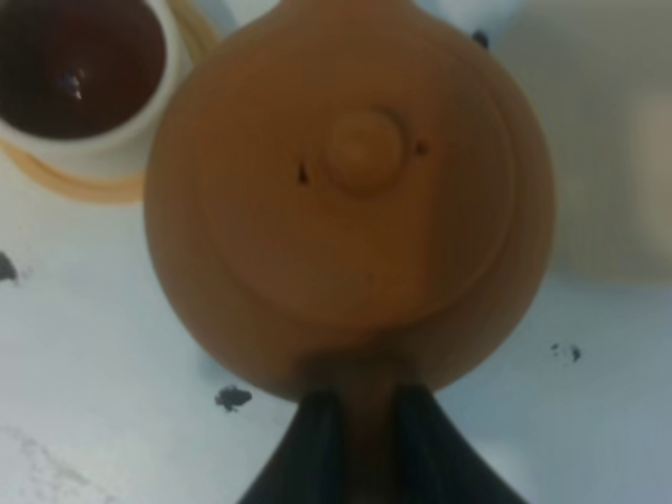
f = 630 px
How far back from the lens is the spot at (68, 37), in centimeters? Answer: 17.6 cm.
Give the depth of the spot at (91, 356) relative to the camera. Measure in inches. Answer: 7.2 in.
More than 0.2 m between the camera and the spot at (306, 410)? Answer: No.
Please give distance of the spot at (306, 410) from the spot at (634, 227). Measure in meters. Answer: 0.129 m.
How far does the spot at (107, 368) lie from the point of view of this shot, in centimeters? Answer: 18.2 cm.
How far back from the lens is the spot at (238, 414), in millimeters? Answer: 185 mm.
